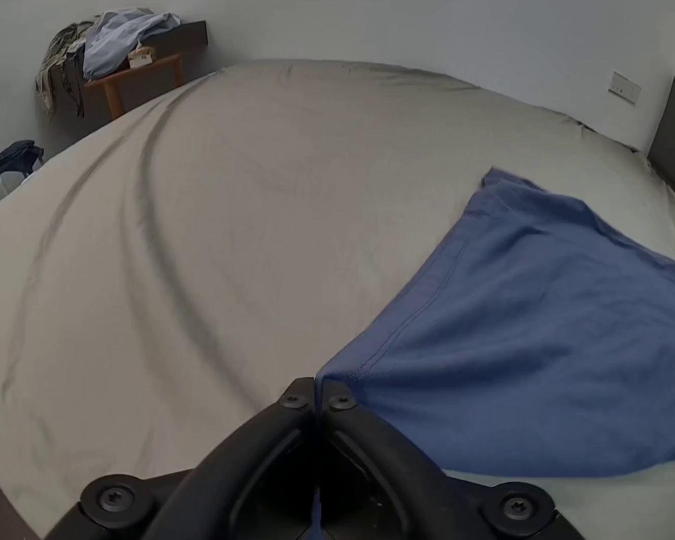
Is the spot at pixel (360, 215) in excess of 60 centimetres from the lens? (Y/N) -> N
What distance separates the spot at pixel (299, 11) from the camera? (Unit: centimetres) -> 92.5
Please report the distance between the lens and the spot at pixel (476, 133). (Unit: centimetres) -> 54.9
